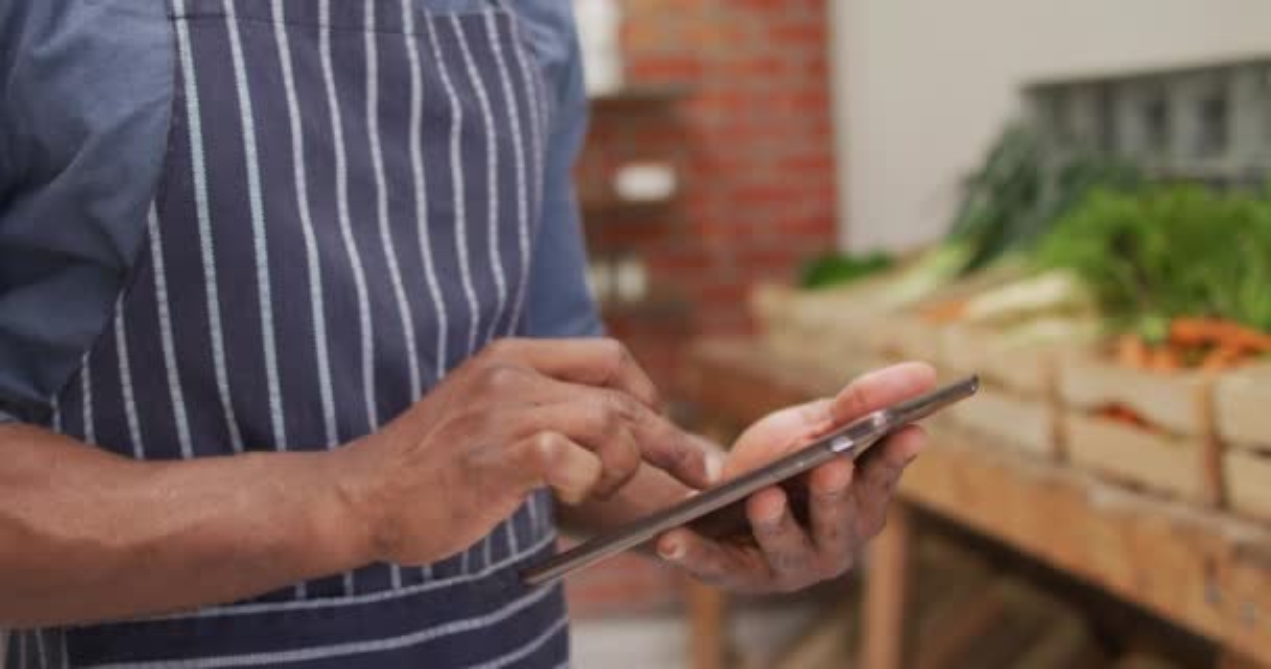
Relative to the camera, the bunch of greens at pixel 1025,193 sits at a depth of 3.40 metres.
